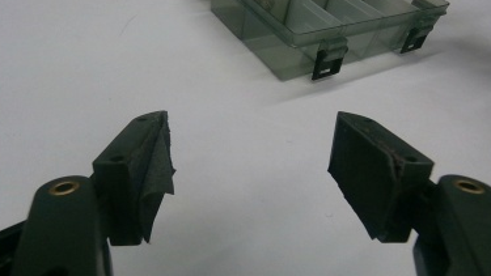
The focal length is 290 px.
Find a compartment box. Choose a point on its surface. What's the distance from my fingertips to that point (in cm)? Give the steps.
Where the fingertips would meet: pixel (249, 138), depth ≈ 10.8 cm
Compartment box: pixel (318, 39), depth ≈ 20.7 cm
Forward = object depth − fingertip depth = 20.7 − 10.8 = 9.9 cm
Right of the fingertips ≈ 5.5 cm
Down from the fingertips ≈ -7.6 cm
Total distance = √(forward² + right² + down²) = √(9.9² + 5.5² + (-7.6)²) = 13.6 cm
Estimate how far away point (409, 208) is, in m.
0.079
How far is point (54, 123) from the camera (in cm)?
17.1
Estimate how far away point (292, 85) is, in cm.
22.6
